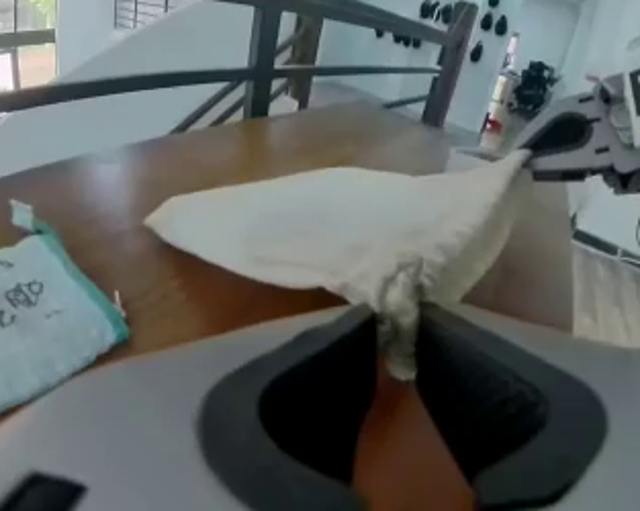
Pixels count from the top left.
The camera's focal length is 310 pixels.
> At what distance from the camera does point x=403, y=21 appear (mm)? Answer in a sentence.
The camera is separated from point x=403, y=21 by 943 mm.
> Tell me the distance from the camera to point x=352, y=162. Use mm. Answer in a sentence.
The camera depth at point x=352, y=162 is 487 mm.
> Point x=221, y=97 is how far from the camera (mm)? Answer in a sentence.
From where the picture was taken, point x=221, y=97 is about 2123 mm away.
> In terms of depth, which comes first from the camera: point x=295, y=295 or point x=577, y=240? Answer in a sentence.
Of the two, point x=295, y=295 and point x=577, y=240, the one nearest the camera is point x=295, y=295.
